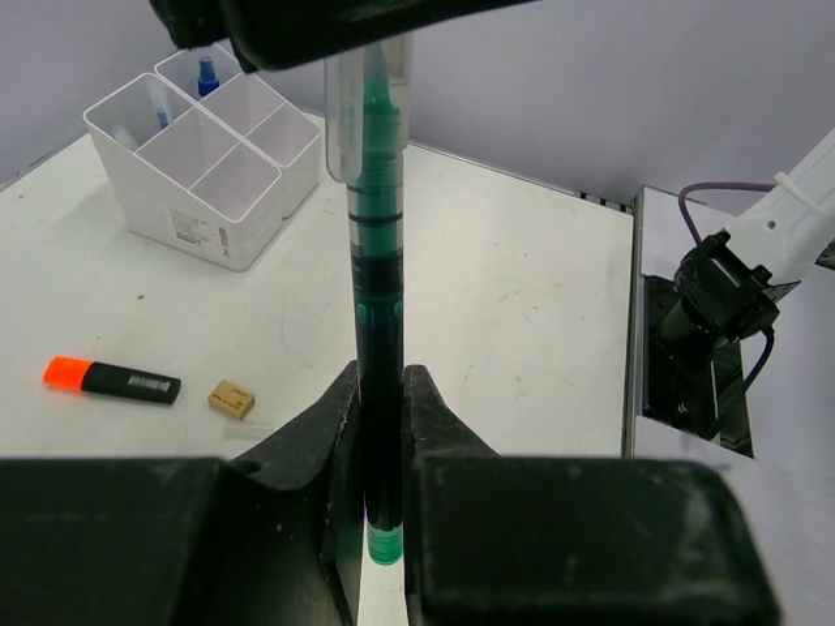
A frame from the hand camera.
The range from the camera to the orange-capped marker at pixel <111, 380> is 42.4cm.
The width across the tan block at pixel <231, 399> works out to 3.5cm.
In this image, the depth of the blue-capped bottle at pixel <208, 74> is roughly 55.0cm.
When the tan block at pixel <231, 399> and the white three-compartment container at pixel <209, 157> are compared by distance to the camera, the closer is the tan block.
